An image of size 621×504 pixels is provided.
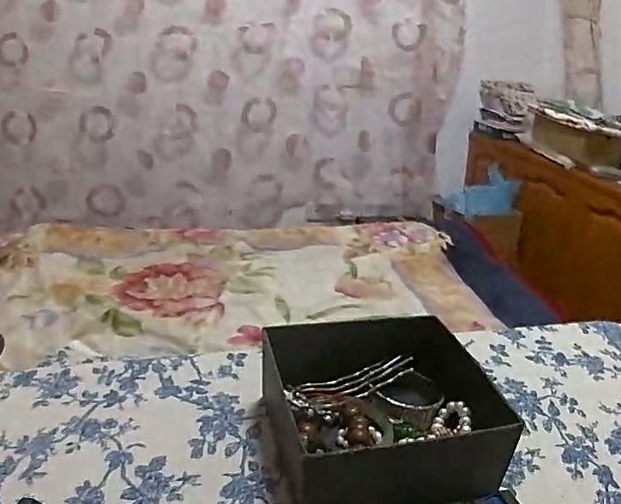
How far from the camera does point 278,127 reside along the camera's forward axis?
214.3cm

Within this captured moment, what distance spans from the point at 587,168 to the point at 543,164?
0.21 m

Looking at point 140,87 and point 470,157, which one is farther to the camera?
point 470,157

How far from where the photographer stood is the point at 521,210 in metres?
2.00

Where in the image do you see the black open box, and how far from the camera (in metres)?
[403,479], 0.256 metres

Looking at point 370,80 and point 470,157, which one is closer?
point 370,80

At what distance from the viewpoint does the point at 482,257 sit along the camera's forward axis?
1.41 meters

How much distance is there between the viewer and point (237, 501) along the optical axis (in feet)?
0.89

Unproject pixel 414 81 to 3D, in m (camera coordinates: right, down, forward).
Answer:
(0.447, -0.744, 2.168)

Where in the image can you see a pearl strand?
[450, 422]

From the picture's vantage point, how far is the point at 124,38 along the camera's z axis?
1861 millimetres

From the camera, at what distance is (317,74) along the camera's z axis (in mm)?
2099

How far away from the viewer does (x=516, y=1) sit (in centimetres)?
215.5

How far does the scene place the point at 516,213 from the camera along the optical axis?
77.46 inches

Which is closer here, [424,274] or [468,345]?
[468,345]

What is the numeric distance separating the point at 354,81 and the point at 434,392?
1953mm

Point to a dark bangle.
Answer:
[409,400]

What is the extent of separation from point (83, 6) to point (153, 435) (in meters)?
1.97

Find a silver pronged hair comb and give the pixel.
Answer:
(352, 378)

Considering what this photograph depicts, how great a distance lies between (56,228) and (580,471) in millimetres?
1405

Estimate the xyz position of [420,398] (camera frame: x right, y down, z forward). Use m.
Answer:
(0.082, 0.105, 0.370)
